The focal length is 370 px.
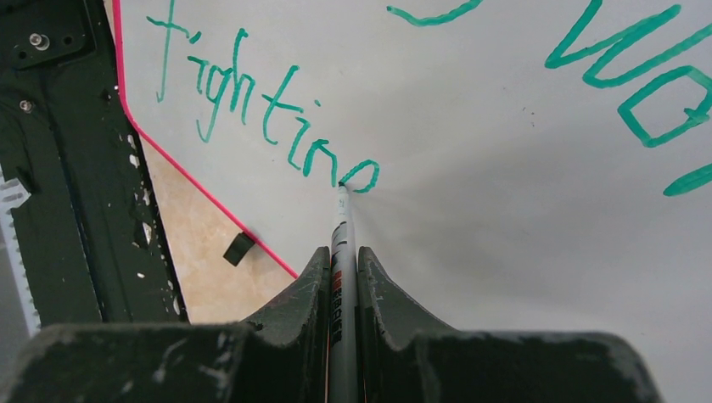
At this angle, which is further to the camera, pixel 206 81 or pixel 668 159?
pixel 206 81

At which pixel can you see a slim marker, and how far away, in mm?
[341, 221], 159 mm

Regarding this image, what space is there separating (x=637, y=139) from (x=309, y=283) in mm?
110

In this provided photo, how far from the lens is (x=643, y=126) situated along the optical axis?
0.363 feet

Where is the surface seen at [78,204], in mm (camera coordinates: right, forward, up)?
(-232, 304, -3)

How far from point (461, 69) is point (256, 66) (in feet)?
0.342

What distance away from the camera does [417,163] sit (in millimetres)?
162

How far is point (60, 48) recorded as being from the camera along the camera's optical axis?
0.302 meters

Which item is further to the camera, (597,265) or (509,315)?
(509,315)

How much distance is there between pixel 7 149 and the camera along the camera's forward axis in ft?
1.001

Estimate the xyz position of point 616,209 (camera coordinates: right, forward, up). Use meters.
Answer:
(0.091, 0.127, -0.003)

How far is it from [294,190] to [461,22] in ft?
0.431

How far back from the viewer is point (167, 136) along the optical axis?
264 millimetres

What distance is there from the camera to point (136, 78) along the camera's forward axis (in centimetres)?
24.7

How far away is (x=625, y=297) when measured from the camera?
0.463 feet

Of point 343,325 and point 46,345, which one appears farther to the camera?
point 343,325

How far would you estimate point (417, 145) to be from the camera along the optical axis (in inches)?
6.17

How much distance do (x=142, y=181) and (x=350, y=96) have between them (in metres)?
0.228
